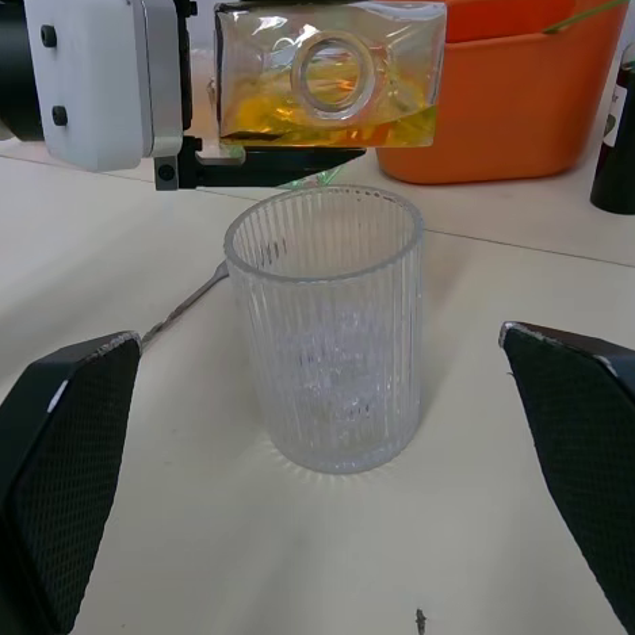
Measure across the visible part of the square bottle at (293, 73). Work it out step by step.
Actual size ≈ 7.5 cm
Opposite edges: (215, 73), (439, 73)
Size in the image = 439 − 215 = 224 px
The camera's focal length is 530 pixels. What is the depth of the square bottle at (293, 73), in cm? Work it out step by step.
Depth = focal length × actual size ÷ size in the image = 530 × 7.5 ÷ 224 = 17.7 cm
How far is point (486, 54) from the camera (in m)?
0.322
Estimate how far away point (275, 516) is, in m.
0.197
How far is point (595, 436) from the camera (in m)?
0.075
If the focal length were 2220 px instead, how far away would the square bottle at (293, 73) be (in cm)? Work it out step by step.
Depth = focal length × actual size ÷ size in the image = 2220 × 7.5 ÷ 224 = 74.3 cm
